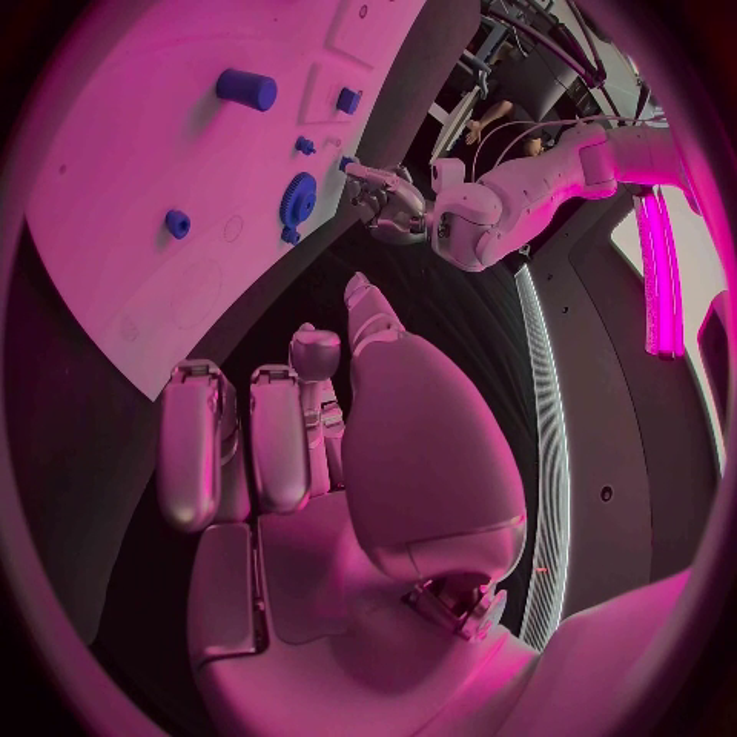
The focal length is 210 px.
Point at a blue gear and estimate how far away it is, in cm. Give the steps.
Location: (298, 203)
Endpoints: (287, 225), (311, 177)
Size in pixels = sqrt((311 - 287)^2 + (225 - 177)^2) = 54 px
Actual size ≈ 5.5 cm
Depth = focal length * actual size / size in pixels = 210 * 5.5 / 54 = 21.4 cm
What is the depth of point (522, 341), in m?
1.578
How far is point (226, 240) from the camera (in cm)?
15.6
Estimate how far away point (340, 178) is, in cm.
28.7
